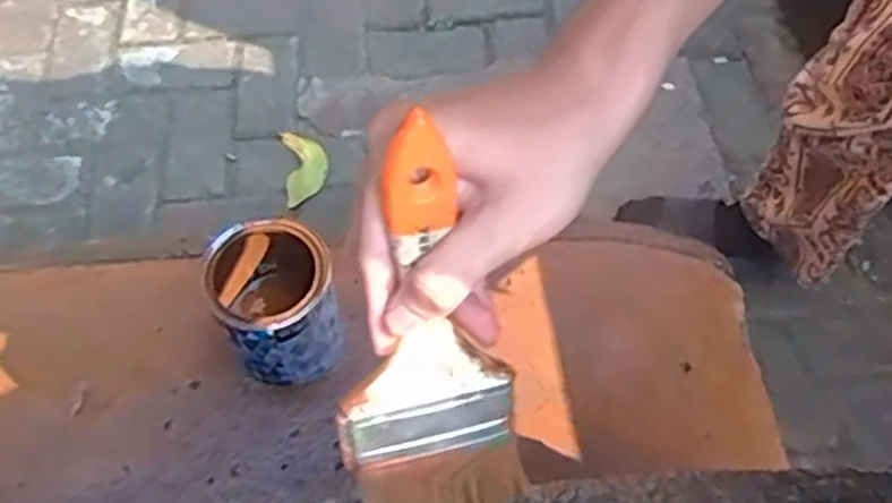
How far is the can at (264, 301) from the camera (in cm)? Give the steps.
Edges: (274, 217), (275, 385)
Real size ≈ 14.7 cm
Apparent size = √((275 - 274)² + (385 - 217)²) = 168 px
Focal length ≈ 850 px
Distance = focal length × real size / apparent size = 850 × 14.7 / 168 = 74.4 cm
